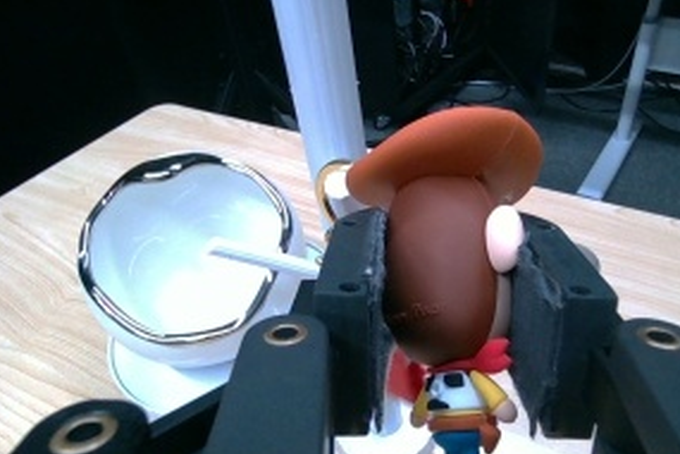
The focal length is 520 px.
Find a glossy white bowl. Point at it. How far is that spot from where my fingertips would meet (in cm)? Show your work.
Where the fingertips would meet: at (440, 266), depth ≈ 11.2 cm
Glossy white bowl: at (177, 299), depth ≈ 35.3 cm
Ahead = object depth − fingertip depth = 35.3 − 11.2 = 24.1 cm
Right of the fingertips ≈ -16.0 cm
Down from the fingertips ≈ 3.7 cm
Straight-line distance = √(ahead² + right² + down²) = √(24.1² + (-16.0)² + 3.7²) = 29.2 cm
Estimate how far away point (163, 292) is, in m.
0.348
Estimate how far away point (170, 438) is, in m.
0.066
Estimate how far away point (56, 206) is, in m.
0.516
